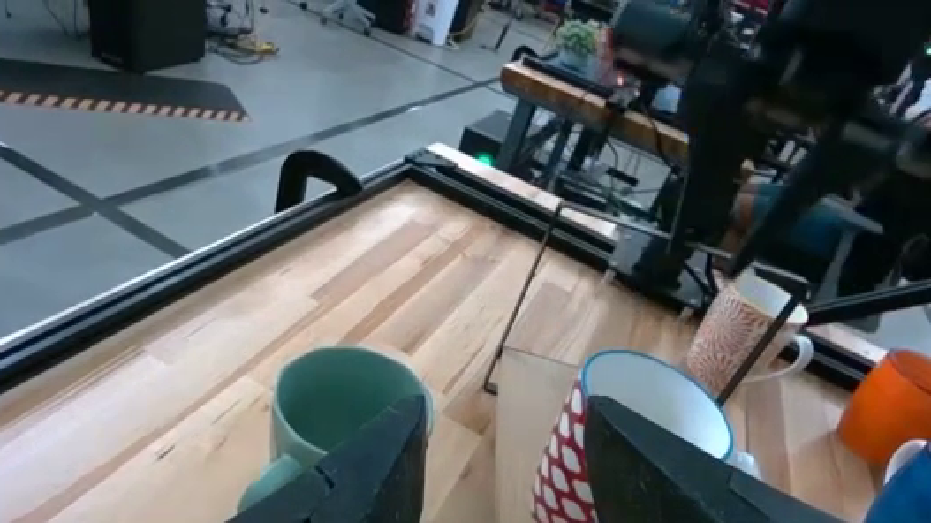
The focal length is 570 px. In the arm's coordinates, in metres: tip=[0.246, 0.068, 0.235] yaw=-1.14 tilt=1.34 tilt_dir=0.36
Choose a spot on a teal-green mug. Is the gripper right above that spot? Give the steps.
Teal-green mug: at (341, 382)
Where the gripper would land: below the picture
Gap right in the picture ≈ -0.040 m
Gap up in the picture ≈ 0.193 m
Picture right, in the arm's axes = (cos(yaw), sin(yaw)) = (cos(-1.14), sin(-1.14)) = (0.418, -0.909)
Picture up, in the arm's axes = (-sin(yaw), cos(yaw)) = (0.909, 0.418)
Move = gap right * picture right + gap up * picture up = -0.040 * (0.418, -0.909) + 0.193 * (0.909, 0.418) = (0.159, 0.117) m
Target = tip + move = (0.246, 0.068) + (0.159, 0.117) = (0.405, 0.185) m
Distance to move = sqrt(0.159^2 + 0.117^2) = 0.197 m
Lined up (within 0.02 m)? 0.197 >= 0.02, so no
